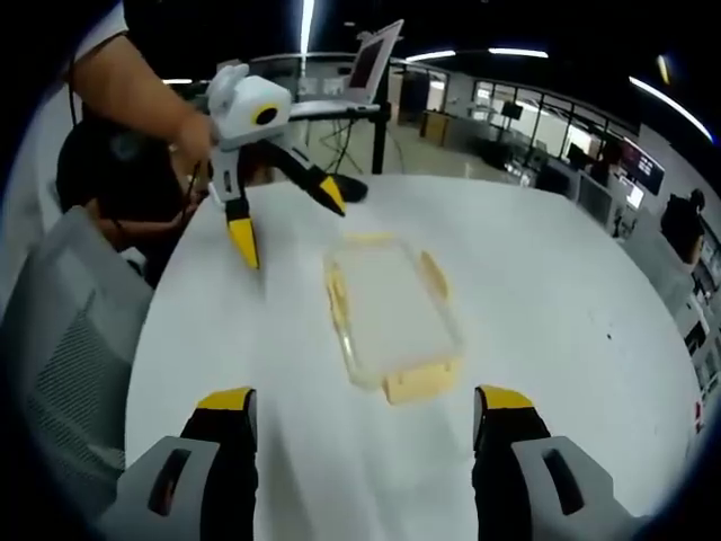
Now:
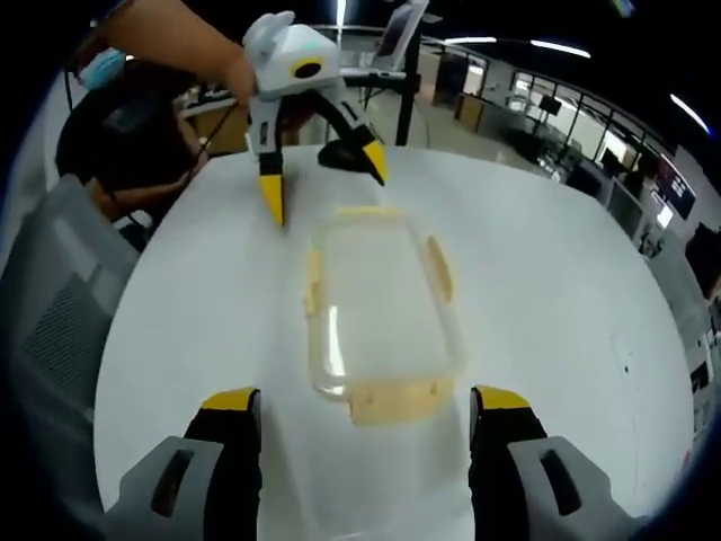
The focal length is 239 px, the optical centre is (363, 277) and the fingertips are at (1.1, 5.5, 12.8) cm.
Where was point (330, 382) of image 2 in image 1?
[364, 374]
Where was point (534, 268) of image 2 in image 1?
[513, 266]
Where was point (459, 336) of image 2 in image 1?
[457, 325]
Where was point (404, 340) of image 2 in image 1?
[416, 334]
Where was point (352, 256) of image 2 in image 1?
[360, 274]
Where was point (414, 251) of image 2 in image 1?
[409, 265]
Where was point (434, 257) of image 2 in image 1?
[429, 268]
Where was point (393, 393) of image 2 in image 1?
[417, 374]
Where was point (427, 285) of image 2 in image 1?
[426, 290]
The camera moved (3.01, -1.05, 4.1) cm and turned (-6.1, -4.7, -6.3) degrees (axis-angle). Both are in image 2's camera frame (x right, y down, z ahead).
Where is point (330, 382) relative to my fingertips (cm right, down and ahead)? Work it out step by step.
In image 1: (364, 374)
Lens distortion: small
Corrected for the turn = (364, 374) rotated by (6.1, 4.7, 6.3) degrees = (374, 346)
Disparity in x = 374 - 330 = 44 px
Pixels from centre = 374 - 363 = 11 px
Depth = (focal length · move right - pixels from centre · move ahead) / disparity = (239 · 3.01 - 11 · 4.1) / 44 = (719.39 - 45.1) / 44 = 674.29 / 44 = 15.3 cm
Right of the camera ≈ -2.3 cm
Down from the camera ≈ 7.3 cm
From the fingertips = (right, down, depth) - fingertips = (-2.3, 7.3, 15.3) - (1.1, 5.5, 12.8) = (-3.4, 1.8, 2.5) cm
Would the fingertips close on that exact spot? no
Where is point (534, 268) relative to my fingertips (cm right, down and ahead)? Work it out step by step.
In image 1: (513, 266)
Lens distortion: too large to triangulate
Depth ≈ 23.4 cm
Right of the camera ≈ 20.5 cm
Down from the camera ≈ -1.0 cm
From the fingertips = (right, down, depth) - fingertips = (20.5, -1.0, 23.4) - (1.1, 5.5, 12.8) = (19.4, -6.5, 10.6) cm
Would the fingertips close on that exact spot? no
